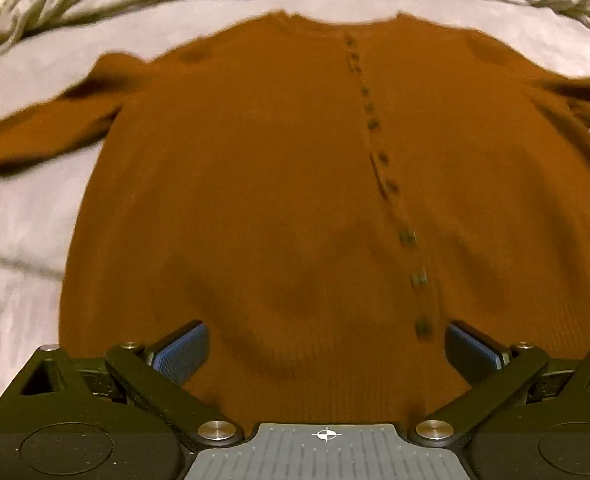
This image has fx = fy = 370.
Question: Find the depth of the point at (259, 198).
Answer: 25.0 centimetres.

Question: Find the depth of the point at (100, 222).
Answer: 24.5 centimetres.

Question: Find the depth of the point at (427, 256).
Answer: 21.8 centimetres.

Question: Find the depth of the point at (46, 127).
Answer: 33.0 centimetres.

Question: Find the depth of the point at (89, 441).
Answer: 5.3 centimetres.

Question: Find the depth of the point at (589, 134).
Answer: 26.3 centimetres.

